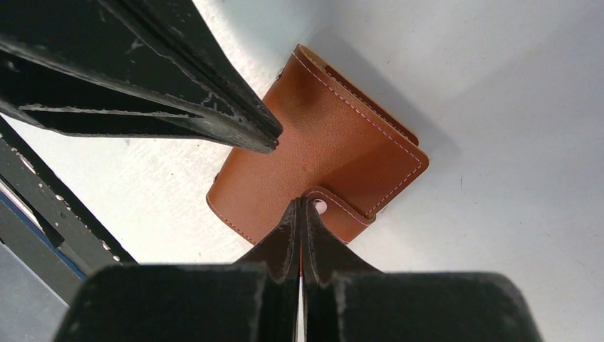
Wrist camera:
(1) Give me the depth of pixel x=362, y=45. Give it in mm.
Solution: 136 millimetres.
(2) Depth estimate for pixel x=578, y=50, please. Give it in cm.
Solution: 11.6 centimetres.
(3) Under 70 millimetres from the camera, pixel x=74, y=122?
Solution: No.
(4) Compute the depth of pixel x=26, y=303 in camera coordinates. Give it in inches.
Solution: 13.5 inches.
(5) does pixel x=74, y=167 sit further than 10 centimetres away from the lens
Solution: Yes.
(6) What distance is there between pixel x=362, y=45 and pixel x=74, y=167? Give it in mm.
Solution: 226 millimetres.
